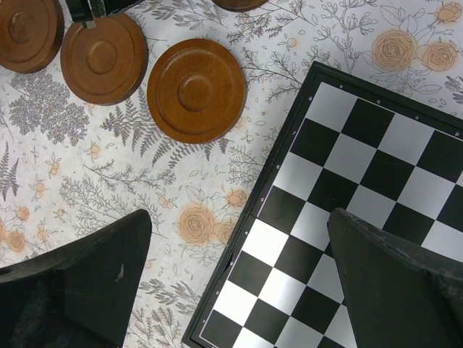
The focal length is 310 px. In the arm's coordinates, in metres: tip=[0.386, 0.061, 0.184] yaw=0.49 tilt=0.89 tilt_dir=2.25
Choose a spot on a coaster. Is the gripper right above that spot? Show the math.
Coaster: pixel (196, 94)
Going straight down, the gripper lands at: (278, 194)
Offset right in the picture ≈ -0.088 m
Offset up in the picture ≈ 0.106 m
Picture right, in the arm's axes = (cos(yaw), sin(yaw)) = (cos(0.49), sin(0.49)) = (0.882, 0.471)
Picture up, in the arm's axes = (-sin(yaw), cos(yaw)) = (-0.471, 0.882)
Move = offset right × picture right + offset up × picture up = -0.088 × (0.882, 0.471) + 0.106 × (-0.471, 0.882) = (-0.128, 0.052) m
New position = tip + move = (0.386, 0.061) + (-0.128, 0.052) = (0.258, 0.113) m
Distance to move = √((-0.128)² + 0.052²) = 0.138 m
Lined up (within 0.02 m)? 0.138 ≥ 0.02, so no
